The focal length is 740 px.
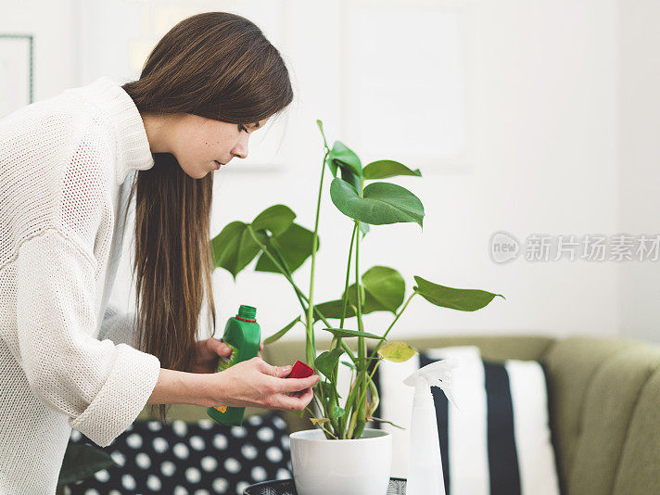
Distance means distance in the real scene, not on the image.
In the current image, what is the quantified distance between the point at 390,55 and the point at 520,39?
1.36ft

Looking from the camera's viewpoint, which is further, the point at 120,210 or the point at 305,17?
the point at 305,17

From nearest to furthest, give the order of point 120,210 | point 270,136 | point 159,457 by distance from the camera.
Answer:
point 120,210 → point 159,457 → point 270,136

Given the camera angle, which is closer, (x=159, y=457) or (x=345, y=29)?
(x=159, y=457)

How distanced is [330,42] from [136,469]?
4.21ft

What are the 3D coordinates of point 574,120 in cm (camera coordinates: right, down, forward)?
(76, -39, 229)

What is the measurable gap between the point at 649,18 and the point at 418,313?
1.11 m

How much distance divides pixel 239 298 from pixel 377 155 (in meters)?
0.58

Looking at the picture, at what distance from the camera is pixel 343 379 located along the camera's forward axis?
1867 millimetres

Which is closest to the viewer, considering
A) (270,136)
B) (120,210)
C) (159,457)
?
(120,210)

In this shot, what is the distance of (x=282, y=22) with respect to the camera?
2126 mm

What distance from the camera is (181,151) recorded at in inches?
42.6

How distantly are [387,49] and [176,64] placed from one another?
1.27m

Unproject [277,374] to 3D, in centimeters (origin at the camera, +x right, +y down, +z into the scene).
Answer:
(-7, 18, 103)

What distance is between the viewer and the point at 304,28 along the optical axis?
2152 mm

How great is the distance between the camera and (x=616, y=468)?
1636 millimetres

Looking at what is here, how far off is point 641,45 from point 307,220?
3.70 ft

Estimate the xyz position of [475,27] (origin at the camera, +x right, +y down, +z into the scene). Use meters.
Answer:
(0.44, -0.66, 2.24)

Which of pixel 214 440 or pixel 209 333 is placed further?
pixel 214 440

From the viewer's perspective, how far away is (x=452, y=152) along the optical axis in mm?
2219

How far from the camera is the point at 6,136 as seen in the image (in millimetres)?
912

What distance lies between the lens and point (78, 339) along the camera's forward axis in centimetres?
86

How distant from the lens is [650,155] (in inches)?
85.9
